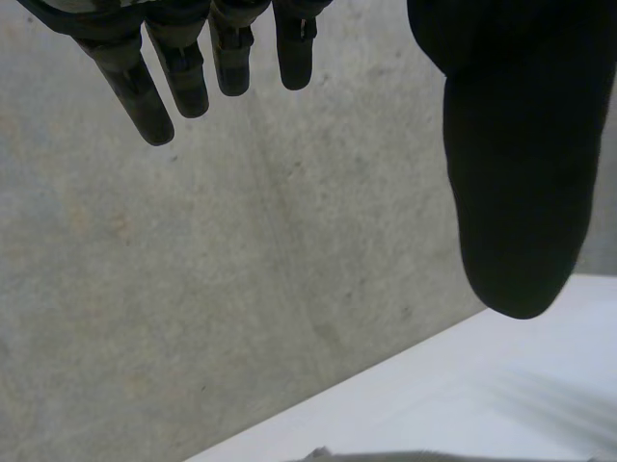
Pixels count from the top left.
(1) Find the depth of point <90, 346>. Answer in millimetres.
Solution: 585
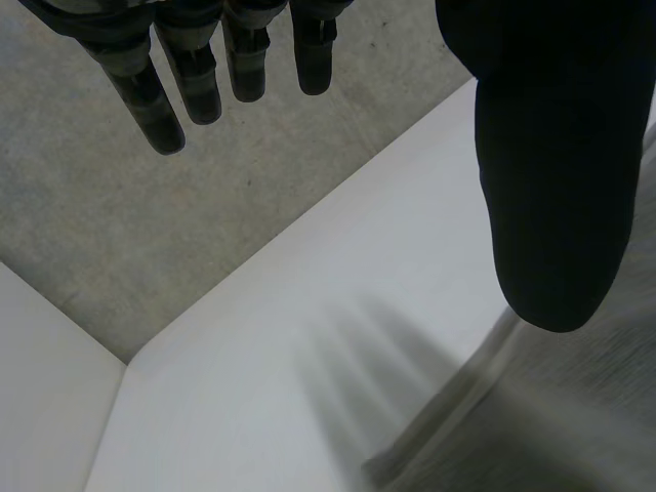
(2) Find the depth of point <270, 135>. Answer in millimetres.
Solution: 660
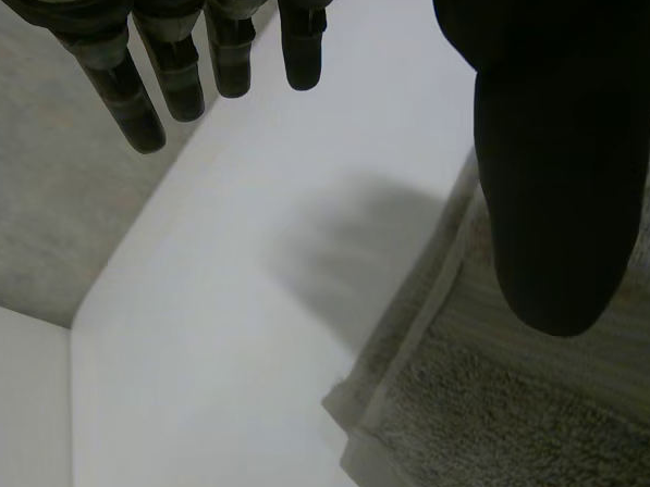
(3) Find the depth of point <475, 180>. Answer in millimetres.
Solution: 211
